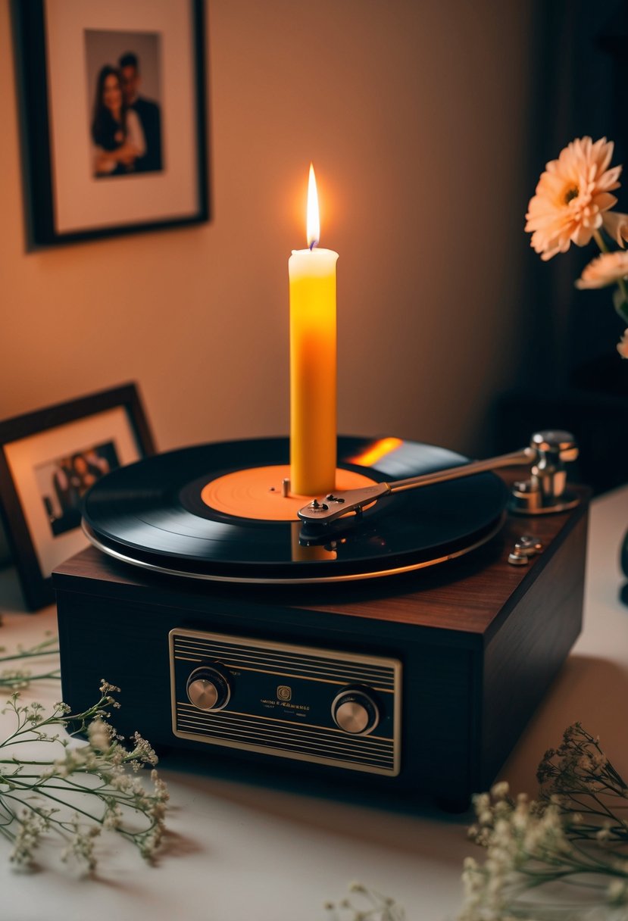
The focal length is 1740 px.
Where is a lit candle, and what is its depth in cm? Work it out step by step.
Position in the image: (313, 360)
Edge pixels: (310, 164), (313, 493)
Size in pixels = sqrt((313 - 310)**2 + (493 - 164)**2) = 329 px
True size ~ 24.2 cm
Depth = focal length * true size / size in pixels = 1740 * 24.2 / 329 = 128.0 cm
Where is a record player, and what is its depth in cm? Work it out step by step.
Position in the image: (329, 609)
Edge pixels: (60, 613), (580, 605)
Size in pixels = sqrt((580 - 60)**2 + (613 - 605)**2) = 520 px
True size ~ 35.9 cm
Depth = focal length * true size / size in pixels = 1740 * 35.9 / 520 = 120.1 cm
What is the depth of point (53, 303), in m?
1.643
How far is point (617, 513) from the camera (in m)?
1.792
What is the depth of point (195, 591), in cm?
119.0
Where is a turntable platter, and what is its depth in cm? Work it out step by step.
Position in the image: (282, 548)
Edge pixels: (83, 519), (503, 511)
Size in pixels = sqrt((503 - 83)**2 + (519 - 511)**2) = 420 px
True size ~ 30.2 cm
Depth = focal length * true size / size in pixels = 1740 * 30.2 / 420 = 125.1 cm
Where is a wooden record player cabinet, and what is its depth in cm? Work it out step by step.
Position in the image: (407, 619)
Edge pixels: (60, 648), (569, 648)
Size in pixels = 569 - 60 = 509 px
True size ~ 34.8 cm
Depth = focal length * true size / size in pixels = 1740 * 34.8 / 509 = 119.0 cm
